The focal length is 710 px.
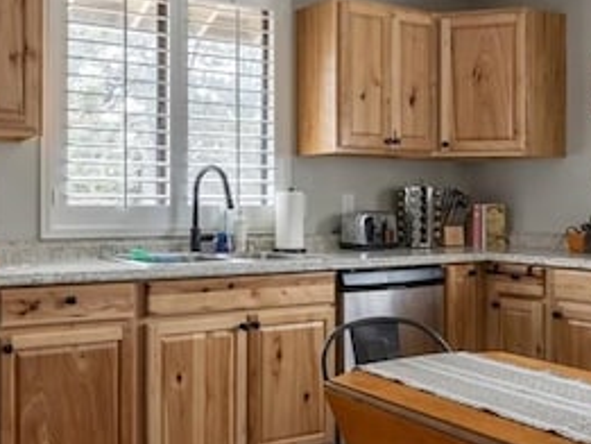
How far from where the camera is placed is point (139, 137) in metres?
3.33

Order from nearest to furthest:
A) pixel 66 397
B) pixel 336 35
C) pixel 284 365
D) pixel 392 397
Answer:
1. pixel 392 397
2. pixel 66 397
3. pixel 284 365
4. pixel 336 35

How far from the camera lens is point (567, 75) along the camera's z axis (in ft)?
13.8

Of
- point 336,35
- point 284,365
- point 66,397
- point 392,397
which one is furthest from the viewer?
point 336,35

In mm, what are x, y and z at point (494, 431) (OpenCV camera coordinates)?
(317, 343, 1244)

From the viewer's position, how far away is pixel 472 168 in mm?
4711

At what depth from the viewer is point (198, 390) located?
2.87m

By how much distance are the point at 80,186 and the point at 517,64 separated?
2.43m

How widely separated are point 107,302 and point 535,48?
2.73 meters

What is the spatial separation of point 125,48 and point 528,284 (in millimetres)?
2230

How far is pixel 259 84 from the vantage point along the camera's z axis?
3.78m

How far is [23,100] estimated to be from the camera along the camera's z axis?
2.70 metres

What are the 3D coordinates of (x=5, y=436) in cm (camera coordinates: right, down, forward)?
(-101, 75, 238)

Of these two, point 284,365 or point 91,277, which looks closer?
point 91,277

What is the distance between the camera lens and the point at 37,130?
2.74 metres

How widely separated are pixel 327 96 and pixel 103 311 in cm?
173

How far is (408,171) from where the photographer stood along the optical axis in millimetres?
4440

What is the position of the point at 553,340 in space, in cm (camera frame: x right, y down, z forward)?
(116, 55, 354)

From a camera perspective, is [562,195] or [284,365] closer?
[284,365]

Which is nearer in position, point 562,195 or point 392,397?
point 392,397

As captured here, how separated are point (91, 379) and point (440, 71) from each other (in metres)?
2.58

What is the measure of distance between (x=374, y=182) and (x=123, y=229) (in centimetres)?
163

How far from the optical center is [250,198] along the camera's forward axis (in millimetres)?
3775
